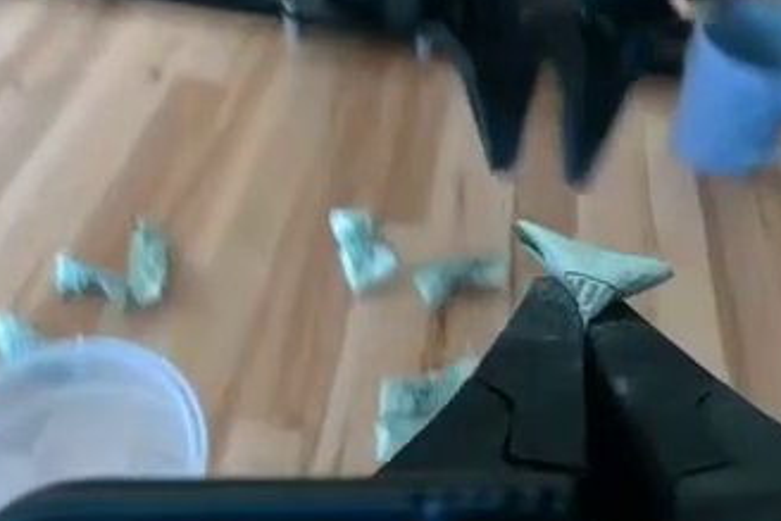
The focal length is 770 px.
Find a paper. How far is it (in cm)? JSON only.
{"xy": [465, 272], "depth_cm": 47.3}
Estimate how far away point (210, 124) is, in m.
0.533
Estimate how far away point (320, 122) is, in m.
0.551
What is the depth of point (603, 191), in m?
0.546
